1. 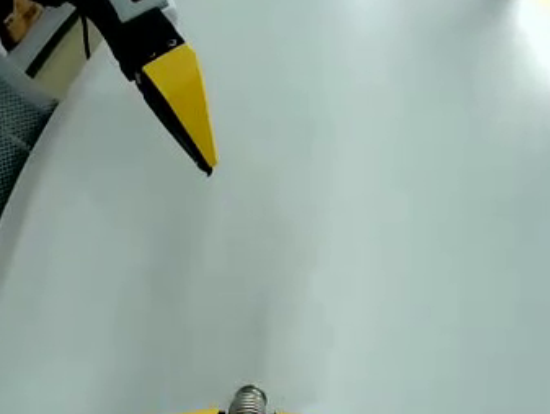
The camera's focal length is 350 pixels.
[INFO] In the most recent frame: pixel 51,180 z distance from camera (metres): 0.211
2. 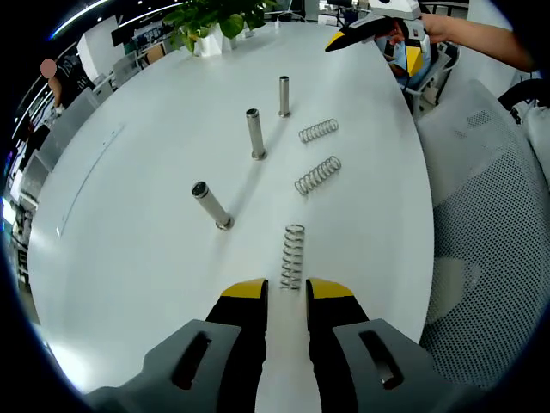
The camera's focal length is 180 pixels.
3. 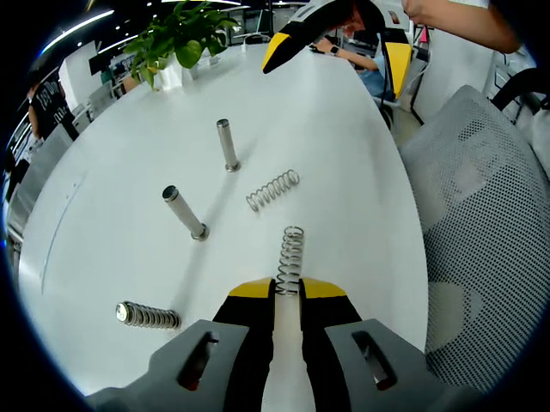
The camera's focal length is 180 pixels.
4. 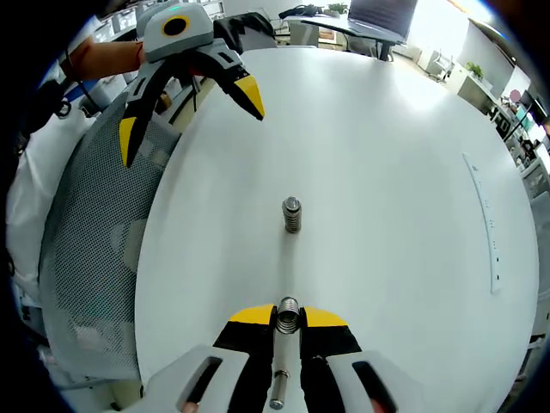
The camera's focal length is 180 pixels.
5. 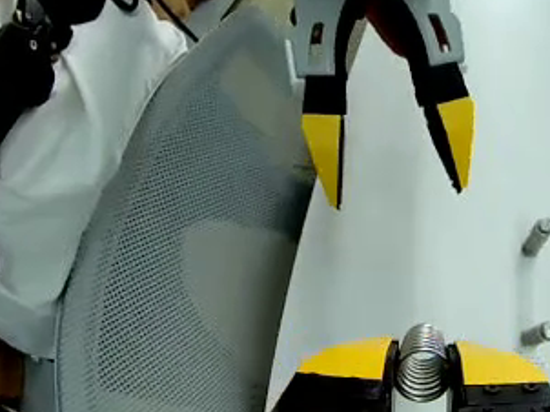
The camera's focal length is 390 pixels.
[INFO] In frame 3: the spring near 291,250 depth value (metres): 0.141
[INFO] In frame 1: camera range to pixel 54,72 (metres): 1.219
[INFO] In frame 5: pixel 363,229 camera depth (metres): 0.344
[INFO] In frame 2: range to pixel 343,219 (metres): 0.160
